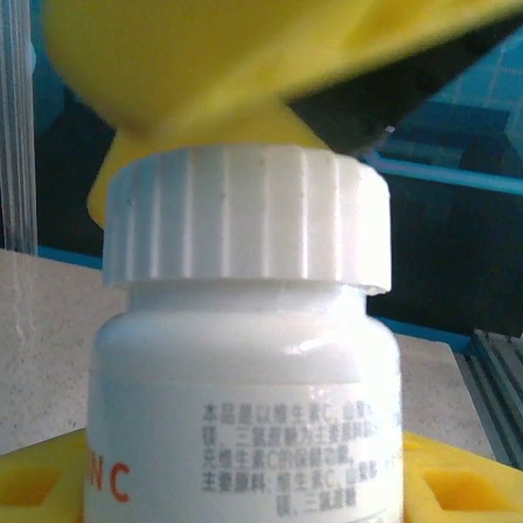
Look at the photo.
Looking at this picture, how long is the ribbed white cap? About 3.7cm, I think.
How wide is the ribbed white cap, for grasping purposes? 1.5cm, roughly.
Distance of the small white plastic bottle from the lens? It's about 4.5cm away.
depth from camera for the ribbed white cap It's 4.9cm away.
